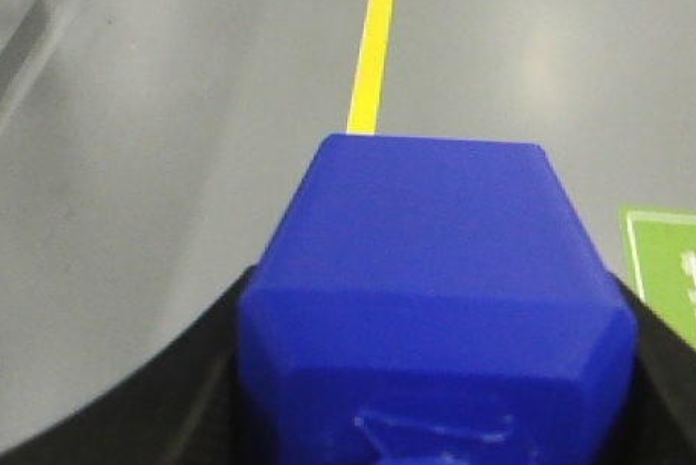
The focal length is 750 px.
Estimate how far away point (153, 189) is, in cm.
134.5
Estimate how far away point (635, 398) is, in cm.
9.2
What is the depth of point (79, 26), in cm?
163.4
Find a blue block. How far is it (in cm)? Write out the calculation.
Position in the image: (436, 311)
Endpoints: (239, 330), (634, 330)
Size in pixels = 634 - 239 = 395 px
True size ≈ 4.8 cm
Depth = focal length * true size / size in pixels = 750 * 4.8 / 395 = 9.1 cm
